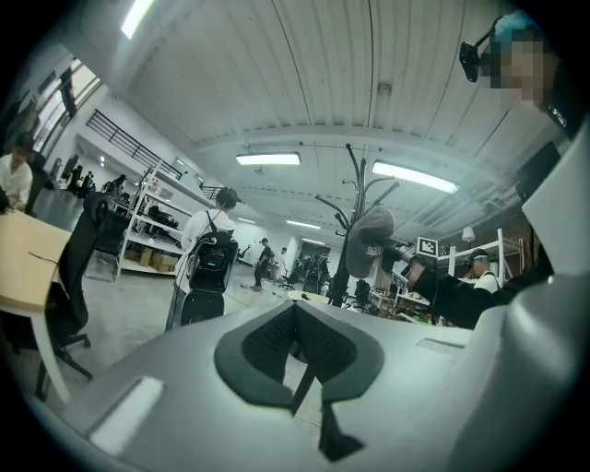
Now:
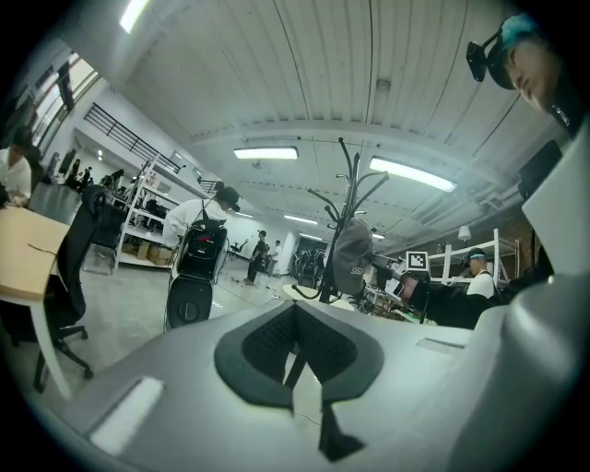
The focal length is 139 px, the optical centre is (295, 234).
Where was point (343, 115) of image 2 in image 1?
[344, 120]
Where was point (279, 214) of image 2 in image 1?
[282, 219]
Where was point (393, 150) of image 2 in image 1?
[395, 154]
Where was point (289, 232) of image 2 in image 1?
[292, 237]
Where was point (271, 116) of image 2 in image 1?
[273, 122]
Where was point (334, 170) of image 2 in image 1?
[338, 175]
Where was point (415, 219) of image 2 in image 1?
[418, 222]
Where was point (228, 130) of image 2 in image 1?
[230, 136]
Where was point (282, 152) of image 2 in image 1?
[284, 158]
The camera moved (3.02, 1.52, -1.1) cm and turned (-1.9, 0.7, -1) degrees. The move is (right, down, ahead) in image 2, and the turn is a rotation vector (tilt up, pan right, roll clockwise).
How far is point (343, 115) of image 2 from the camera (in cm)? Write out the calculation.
In image 1: (344, 120)
Lens distortion: too large to triangulate
Depth ≈ 133.9 cm
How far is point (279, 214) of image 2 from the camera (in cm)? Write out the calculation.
In image 1: (282, 219)
Lens distortion: small
Without the rotation = (282, 219) rotated by (1.9, -0.7, 1) degrees = (281, 214)
Disparity in x = 281 - 279 = 2 px, too small to triangulate
Depth ≈ 535.1 cm
